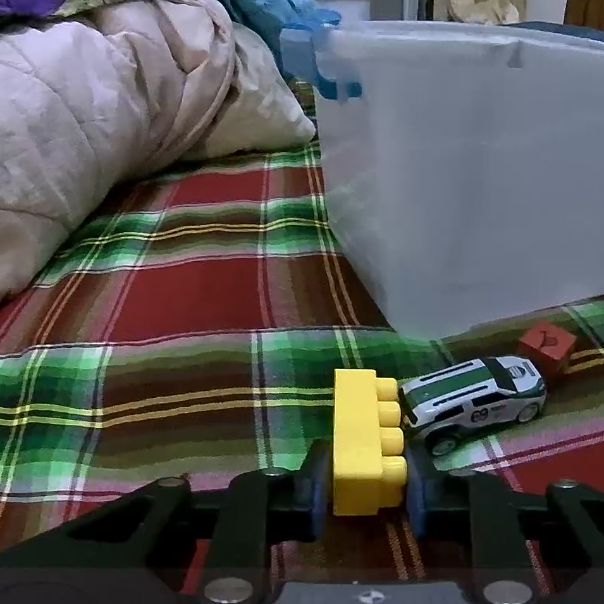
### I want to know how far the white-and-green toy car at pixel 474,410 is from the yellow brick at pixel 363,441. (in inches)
About 1.9 in

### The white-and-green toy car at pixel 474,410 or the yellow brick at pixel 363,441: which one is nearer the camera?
The yellow brick

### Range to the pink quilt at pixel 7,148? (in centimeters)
About 22.2 cm

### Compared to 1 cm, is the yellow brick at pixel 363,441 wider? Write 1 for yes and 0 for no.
1

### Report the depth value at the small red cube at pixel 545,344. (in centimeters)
About 19.2 cm

